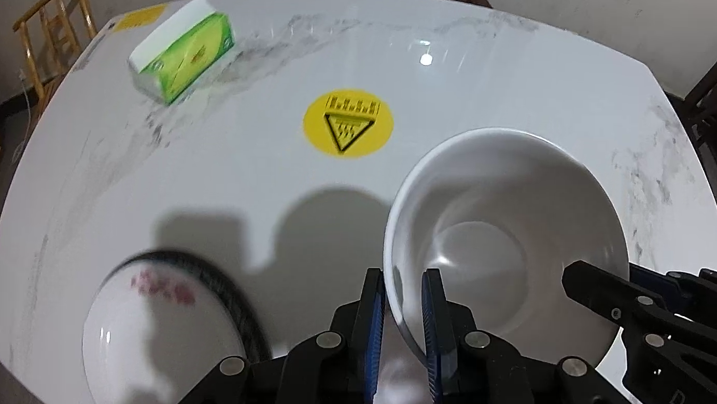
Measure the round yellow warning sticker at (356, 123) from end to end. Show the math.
Actual size ≈ 9.9 cm
Opposite edges: (303, 123), (393, 123)
Size in the image = 393 − 303 = 90 px
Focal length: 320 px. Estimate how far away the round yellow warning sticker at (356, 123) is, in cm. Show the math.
Depth = focal length × actual size / size in the image = 320 × 9.9 / 90 = 35.2 cm
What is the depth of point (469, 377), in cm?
6.9
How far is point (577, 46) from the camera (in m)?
0.529
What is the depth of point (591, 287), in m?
0.121
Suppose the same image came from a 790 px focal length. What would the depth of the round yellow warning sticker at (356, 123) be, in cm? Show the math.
Depth = focal length × actual size / size in the image = 790 × 9.9 / 90 = 86.9 cm
